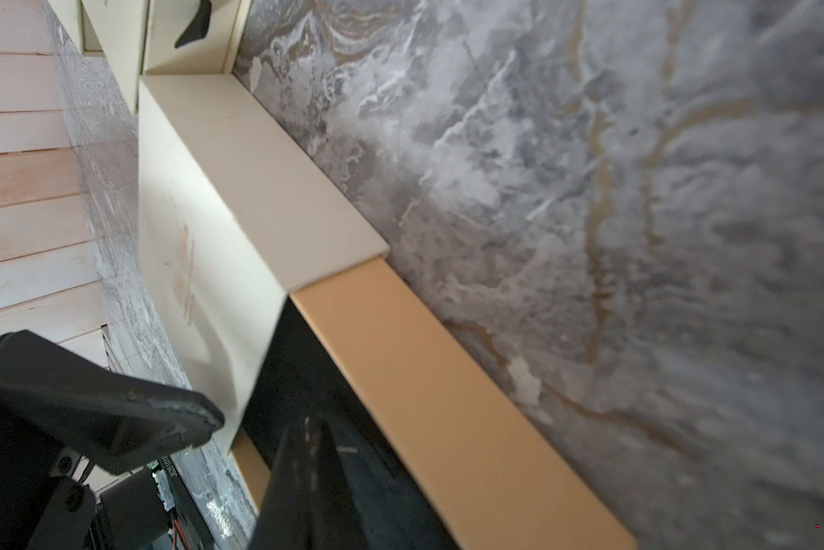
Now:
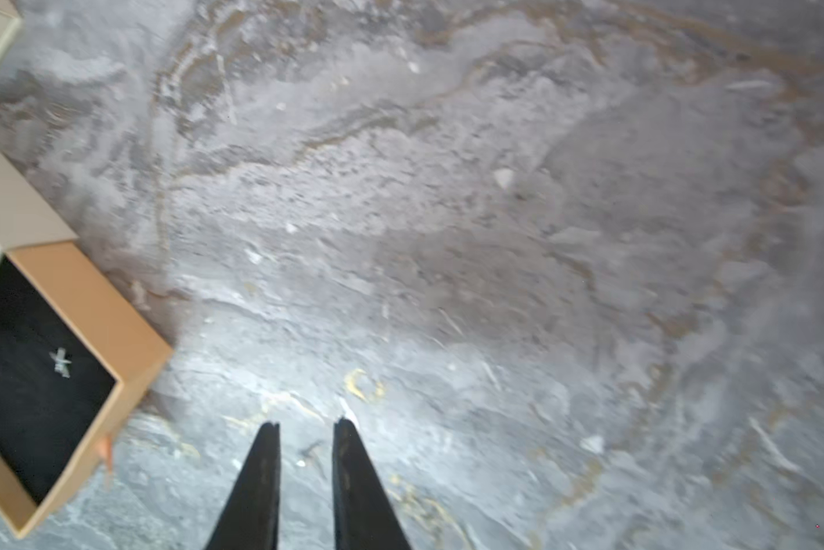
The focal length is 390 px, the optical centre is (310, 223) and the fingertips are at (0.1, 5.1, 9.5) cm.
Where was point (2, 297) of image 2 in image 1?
[292, 353]
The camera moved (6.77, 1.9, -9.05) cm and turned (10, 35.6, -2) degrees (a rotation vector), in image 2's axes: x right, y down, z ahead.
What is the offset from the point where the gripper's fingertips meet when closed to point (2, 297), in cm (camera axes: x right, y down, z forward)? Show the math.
In image 1: (292, 353)
Lens distortion: small
Corrected for the turn = (292, 353) rotated by (-10, -35.6, 2) degrees = (-24, 483)
Parallax in y = 483 − 297 = 186 px
Pixels from centre = 483 − 223 = 260 px
Depth = (focal length × move down − pixels from centre × move ahead) / parallax = (390 × 1.9 − 260 × (-9.05)) / 186 = (741 − (-2353)) / 186 = 3094 / 186 = 16.6 cm
Right of the camera ≈ -13.1 cm
Down from the camera ≈ 3.0 cm
Offset = (right, down, depth) − fingertips = (-13.1, 3.0, 16.6) − (0.1, 5.1, 9.5) = (-13.2, -2.1, 7.1) cm
Between the fingers? no
